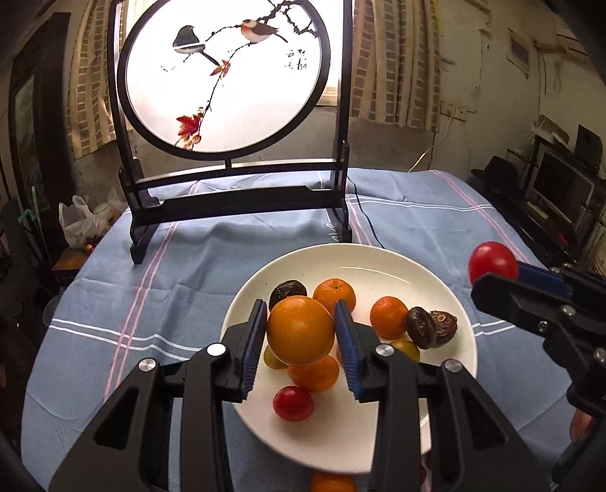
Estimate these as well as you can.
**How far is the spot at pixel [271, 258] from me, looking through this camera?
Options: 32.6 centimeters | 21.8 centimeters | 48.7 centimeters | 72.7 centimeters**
32.6 centimeters

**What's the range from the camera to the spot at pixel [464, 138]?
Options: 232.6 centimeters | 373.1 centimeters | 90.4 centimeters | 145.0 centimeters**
90.4 centimeters

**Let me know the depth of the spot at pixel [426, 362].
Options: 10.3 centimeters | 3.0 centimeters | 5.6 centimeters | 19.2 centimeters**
19.2 centimeters

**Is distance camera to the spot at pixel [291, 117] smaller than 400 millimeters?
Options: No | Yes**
Yes

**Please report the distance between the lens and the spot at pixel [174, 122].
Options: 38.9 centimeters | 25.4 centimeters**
25.4 centimeters

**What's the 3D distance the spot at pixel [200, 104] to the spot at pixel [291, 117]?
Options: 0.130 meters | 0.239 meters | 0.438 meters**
0.130 meters

